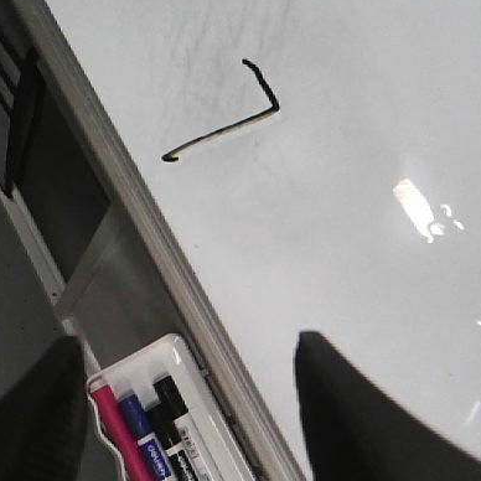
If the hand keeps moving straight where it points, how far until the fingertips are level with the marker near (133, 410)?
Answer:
11 inches forward.
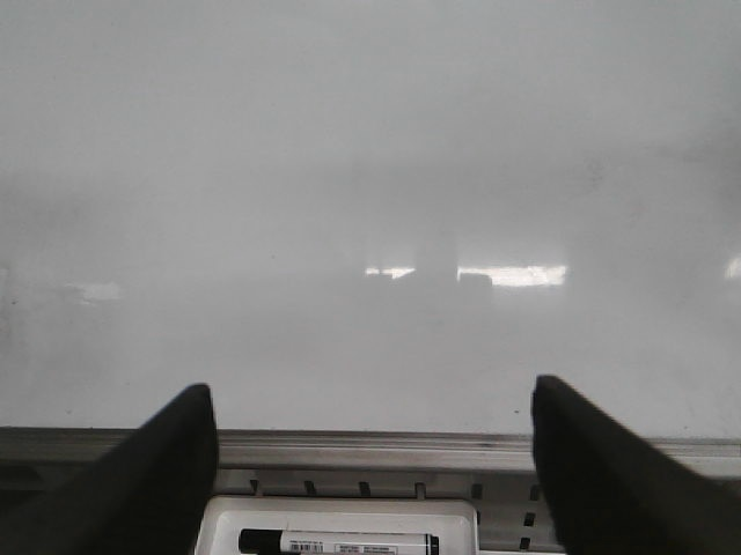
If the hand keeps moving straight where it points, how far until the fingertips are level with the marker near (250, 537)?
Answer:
9 inches forward.
